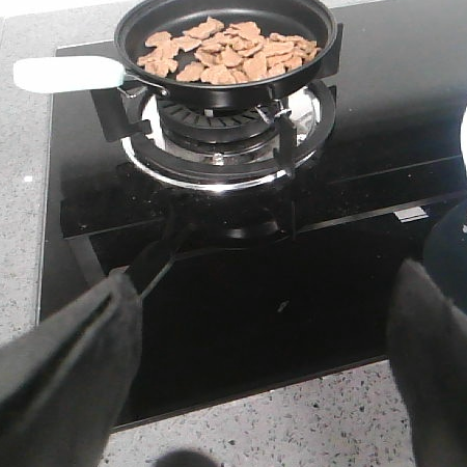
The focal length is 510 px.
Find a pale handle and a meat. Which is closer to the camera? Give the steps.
Pale handle: pixel (45, 75), depth ≈ 28.6 cm
Meat: pixel (237, 54), depth ≈ 38.0 cm
Compare the depths: 28.6 < 38.0
Closer to the camera: pale handle
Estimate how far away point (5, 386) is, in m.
0.067
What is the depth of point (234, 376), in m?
0.286
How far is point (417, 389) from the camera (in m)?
0.099
